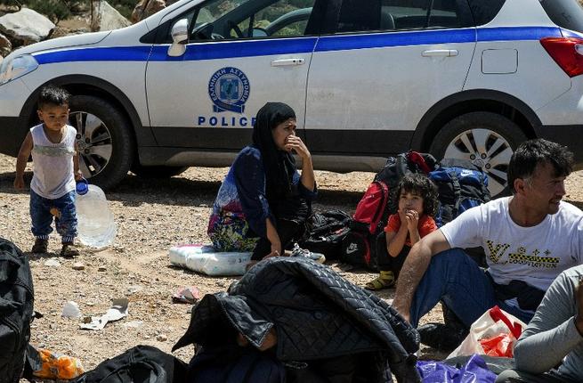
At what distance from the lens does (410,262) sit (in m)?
4.82

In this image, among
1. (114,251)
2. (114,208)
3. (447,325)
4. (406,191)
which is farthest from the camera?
(114,208)

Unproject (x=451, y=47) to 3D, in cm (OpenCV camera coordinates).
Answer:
(119, -107, 823)

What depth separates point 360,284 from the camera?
261 inches

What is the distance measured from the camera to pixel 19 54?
9.32m

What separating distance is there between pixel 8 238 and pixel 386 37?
125 inches

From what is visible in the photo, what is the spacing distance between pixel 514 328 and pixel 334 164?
13.5 feet

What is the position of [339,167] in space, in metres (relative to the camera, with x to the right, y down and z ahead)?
(0.38, -0.19, 8.70)

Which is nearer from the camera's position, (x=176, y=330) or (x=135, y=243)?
(x=176, y=330)

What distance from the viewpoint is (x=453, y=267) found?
489 centimetres

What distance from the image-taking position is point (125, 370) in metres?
3.98

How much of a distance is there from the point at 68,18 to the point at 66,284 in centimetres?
1786

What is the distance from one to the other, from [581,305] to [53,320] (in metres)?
3.04

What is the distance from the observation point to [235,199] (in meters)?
6.99

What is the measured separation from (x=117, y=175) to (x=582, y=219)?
16.8 ft

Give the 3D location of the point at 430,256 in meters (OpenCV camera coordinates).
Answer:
(0.61, 0.29, 4.85)

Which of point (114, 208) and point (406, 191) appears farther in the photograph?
point (114, 208)

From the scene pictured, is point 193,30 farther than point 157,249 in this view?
Yes

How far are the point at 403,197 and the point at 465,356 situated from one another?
181cm

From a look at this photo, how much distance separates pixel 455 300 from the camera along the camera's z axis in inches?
195

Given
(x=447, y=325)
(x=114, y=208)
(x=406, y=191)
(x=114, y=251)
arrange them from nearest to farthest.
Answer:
(x=447, y=325) → (x=406, y=191) → (x=114, y=251) → (x=114, y=208)

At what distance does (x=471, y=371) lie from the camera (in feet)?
14.0

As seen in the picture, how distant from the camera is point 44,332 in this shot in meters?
5.41
